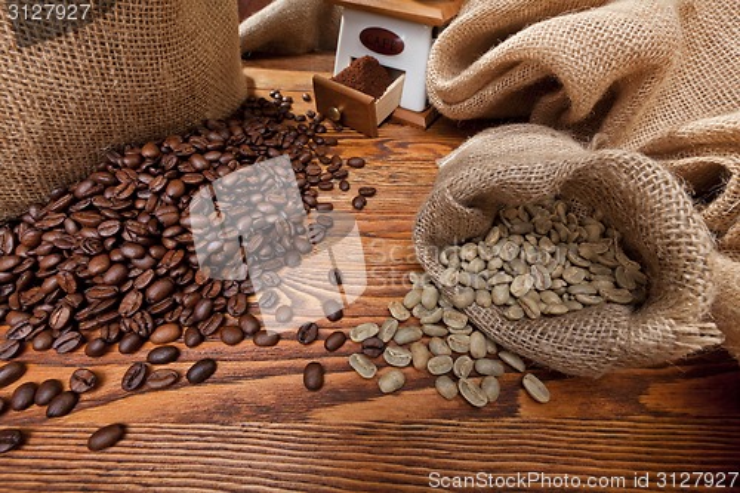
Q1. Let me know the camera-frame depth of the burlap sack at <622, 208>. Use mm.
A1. 243 millimetres

